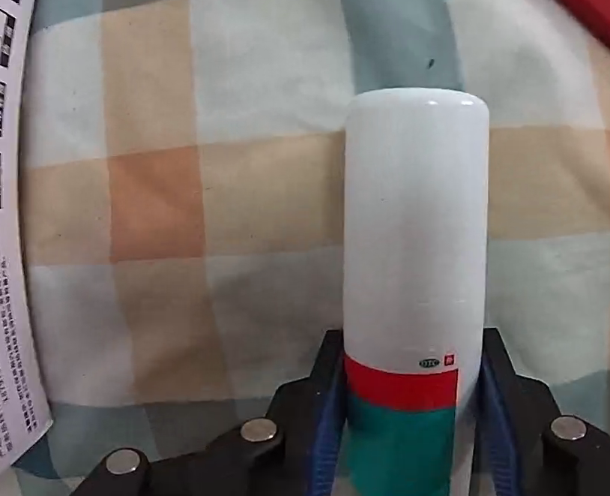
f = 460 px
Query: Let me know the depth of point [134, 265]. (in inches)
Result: 4.7 inches
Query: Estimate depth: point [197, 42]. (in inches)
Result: 4.4 inches
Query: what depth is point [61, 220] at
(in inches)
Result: 4.6 inches
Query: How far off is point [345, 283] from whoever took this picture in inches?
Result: 4.1 inches
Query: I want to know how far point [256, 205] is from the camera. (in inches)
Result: 4.5 inches
